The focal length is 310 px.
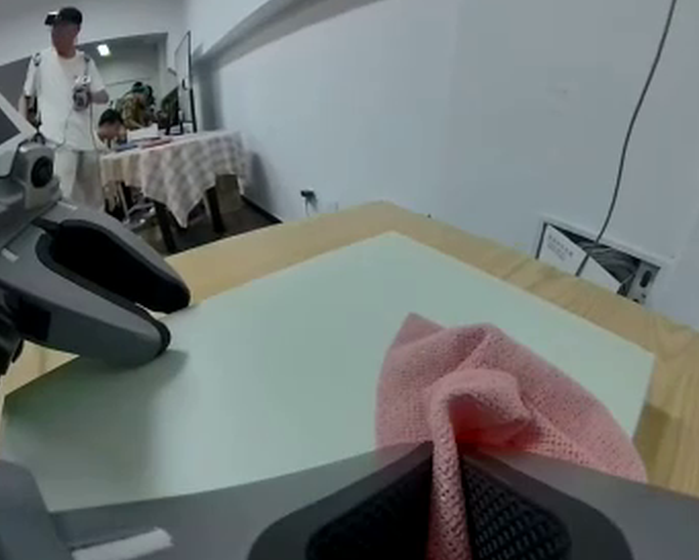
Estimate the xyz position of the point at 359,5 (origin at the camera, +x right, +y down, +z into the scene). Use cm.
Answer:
(-3.3, -109.7, 103.8)

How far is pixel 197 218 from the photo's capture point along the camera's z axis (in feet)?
8.969

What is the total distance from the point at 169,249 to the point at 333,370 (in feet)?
8.481

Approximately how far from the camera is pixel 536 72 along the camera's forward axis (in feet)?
1.724

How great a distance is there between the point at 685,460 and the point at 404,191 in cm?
116.1

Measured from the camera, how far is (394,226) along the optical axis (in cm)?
46.7

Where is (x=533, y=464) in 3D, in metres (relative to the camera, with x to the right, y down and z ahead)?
(0.053, 0.058, 0.075)

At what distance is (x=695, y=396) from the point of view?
5.42 inches

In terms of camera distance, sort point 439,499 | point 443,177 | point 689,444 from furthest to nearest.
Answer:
point 443,177 → point 689,444 → point 439,499

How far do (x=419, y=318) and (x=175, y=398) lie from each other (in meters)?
0.128

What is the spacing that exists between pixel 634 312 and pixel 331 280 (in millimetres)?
314

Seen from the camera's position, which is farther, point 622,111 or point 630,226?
point 630,226

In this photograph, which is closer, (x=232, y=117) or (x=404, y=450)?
(x=404, y=450)

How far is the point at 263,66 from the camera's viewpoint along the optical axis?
1.898m

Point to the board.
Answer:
(306, 349)

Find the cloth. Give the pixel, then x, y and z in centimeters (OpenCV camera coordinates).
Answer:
(480, 390), at (4.6, 4.1, 10.2)

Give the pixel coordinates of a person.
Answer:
(60,93)

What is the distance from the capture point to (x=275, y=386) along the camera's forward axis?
0.147 meters

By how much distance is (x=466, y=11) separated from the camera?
0.609 meters

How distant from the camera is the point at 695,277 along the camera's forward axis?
13.25 inches
